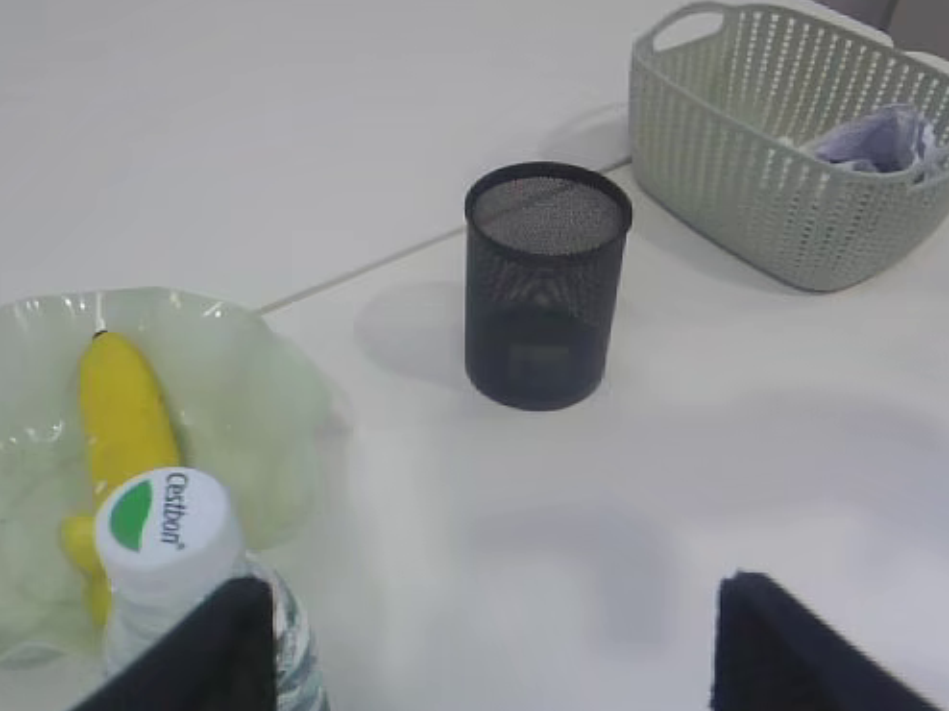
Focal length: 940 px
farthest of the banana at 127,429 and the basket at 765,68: The basket.
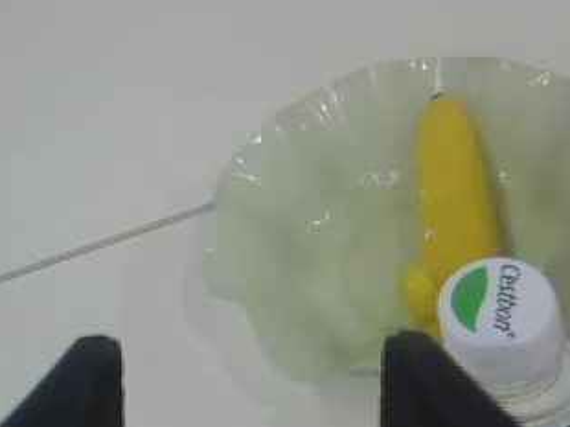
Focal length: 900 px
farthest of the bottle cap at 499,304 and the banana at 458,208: The banana.
